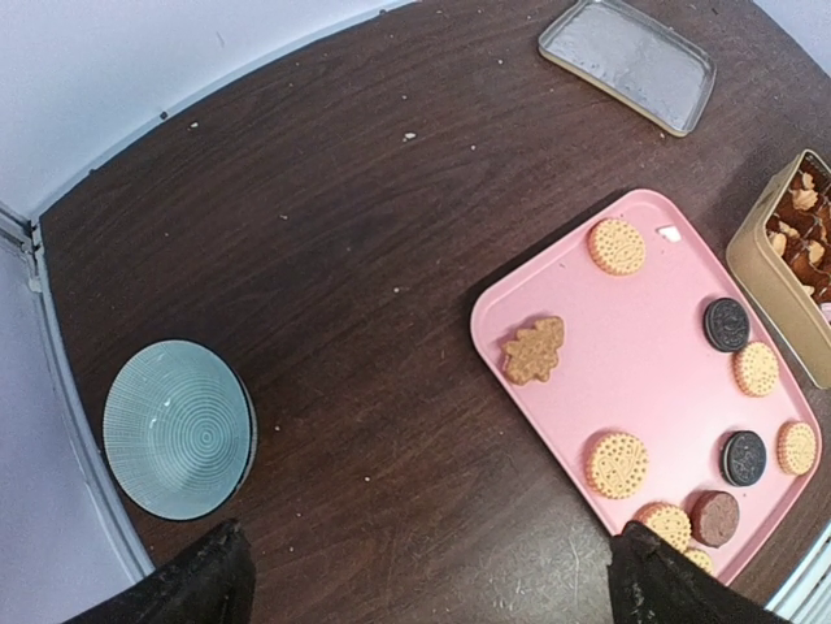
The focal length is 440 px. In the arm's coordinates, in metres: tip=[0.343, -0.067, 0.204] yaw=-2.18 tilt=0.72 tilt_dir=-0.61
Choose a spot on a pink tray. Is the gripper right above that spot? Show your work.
Pink tray: at (642, 373)
Spot straight below the gripper: (429, 489)
Offset right in the image ≈ 0.159 m
Offset up in the image ≈ 0.078 m
Image right, in the arm's axes = (cos(yaw), sin(yaw)) = (cos(-2.18), sin(-2.18)) = (-0.572, -0.820)
Image up, in the arm's axes = (-sin(yaw), cos(yaw)) = (0.820, -0.572)
Move = offset right * image right + offset up * image up = 0.159 * (-0.572, -0.820) + 0.078 * (0.820, -0.572) = (-0.027, -0.175) m
New position = tip + move = (0.343, -0.067) + (-0.027, -0.175) = (0.316, -0.242) m
Length of the move = sqrt((-0.027)^2 + (-0.175)^2) = 0.177 m
Lined up (within 0.02 m)? 0.177 >= 0.02, so no
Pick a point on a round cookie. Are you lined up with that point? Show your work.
Round cookie: at (616, 243)
Spot straight below the gripper: (429, 489)
Offset right in the image ≈ 0.145 m
Offset up in the image ≈ 0.178 m
Image right, in the arm's axes = (cos(yaw), sin(yaw)) = (cos(-2.18), sin(-2.18)) = (-0.572, -0.820)
Image up, in the arm's axes = (-sin(yaw), cos(yaw)) = (0.820, -0.572)
Move = offset right * image right + offset up * image up = 0.145 * (-0.572, -0.820) + 0.178 * (0.820, -0.572) = (0.063, -0.221) m
New position = tip + move = (0.343, -0.067) + (0.063, -0.221) = (0.406, -0.288) m
Length of the move = sqrt(0.063^2 + (-0.221)^2) = 0.230 m
Lined up (within 0.02 m)? 0.230 >= 0.02, so no
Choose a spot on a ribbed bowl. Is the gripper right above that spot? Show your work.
Ribbed bowl: at (179, 423)
Spot straight below the gripper: (429, 489)
Offset right in the image ≈ -0.172 m
Offset up in the image ≈ 0.035 m
Image right, in the arm's axes = (cos(yaw), sin(yaw)) = (cos(-2.18), sin(-2.18)) = (-0.572, -0.820)
Image up, in the arm's axes = (-sin(yaw), cos(yaw)) = (0.820, -0.572)
Move = offset right * image right + offset up * image up = -0.172 * (-0.572, -0.820) + 0.035 * (0.820, -0.572) = (0.127, 0.121) m
New position = tip + move = (0.343, -0.067) + (0.127, 0.121) = (0.470, 0.054) m
Length of the move = sqrt(0.127^2 + 0.121^2) = 0.175 m
Lined up (within 0.02 m)? 0.175 >= 0.02, so no
